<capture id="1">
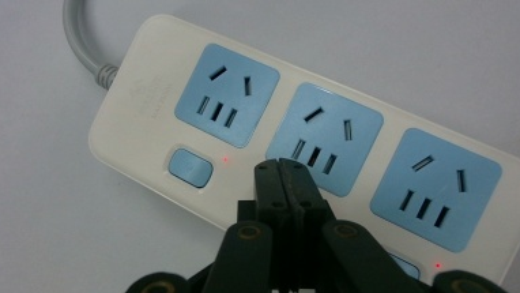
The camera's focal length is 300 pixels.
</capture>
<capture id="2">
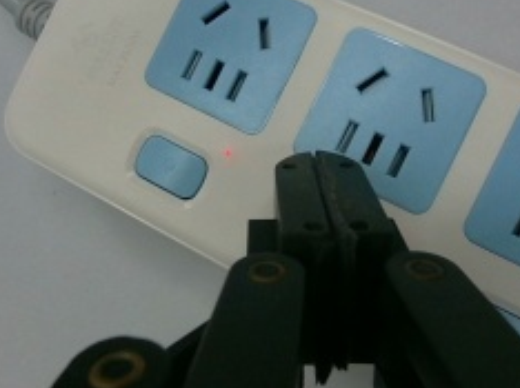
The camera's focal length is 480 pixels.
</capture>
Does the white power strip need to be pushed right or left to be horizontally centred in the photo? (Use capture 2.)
right
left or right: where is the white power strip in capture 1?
left
